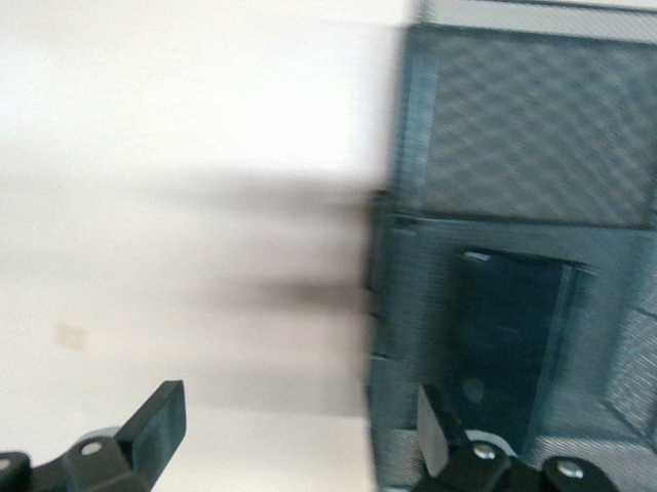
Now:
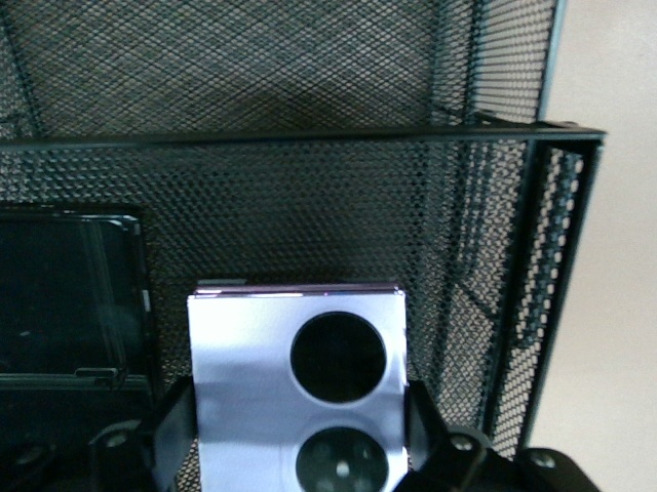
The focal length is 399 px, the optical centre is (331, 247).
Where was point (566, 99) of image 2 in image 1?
out of view
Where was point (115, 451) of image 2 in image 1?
on the gripper
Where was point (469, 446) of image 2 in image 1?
on the gripper
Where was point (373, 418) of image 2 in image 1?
out of view
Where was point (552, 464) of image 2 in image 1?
on the gripper
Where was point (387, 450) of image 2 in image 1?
out of view
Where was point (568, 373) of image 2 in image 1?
out of view
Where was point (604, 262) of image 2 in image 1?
out of view
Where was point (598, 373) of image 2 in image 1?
out of view
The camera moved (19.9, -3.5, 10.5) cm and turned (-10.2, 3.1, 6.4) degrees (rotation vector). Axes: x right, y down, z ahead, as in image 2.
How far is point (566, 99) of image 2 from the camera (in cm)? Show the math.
Match in image 1: out of view, so can't triangulate
Depth by eye ≈ 26.1 cm
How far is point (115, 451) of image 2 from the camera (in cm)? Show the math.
Match in image 1: it moves with the camera, so can't triangulate
Depth by eye ≈ 10.4 cm
